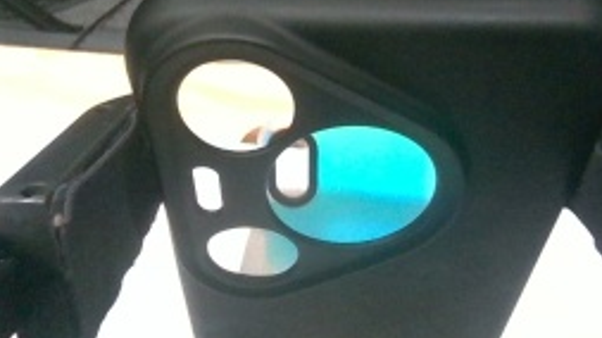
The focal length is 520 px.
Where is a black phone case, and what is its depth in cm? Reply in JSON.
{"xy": [477, 67], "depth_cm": 7.7}
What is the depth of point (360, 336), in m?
0.115
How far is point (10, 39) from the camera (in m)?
1.452
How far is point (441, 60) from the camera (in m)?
0.076
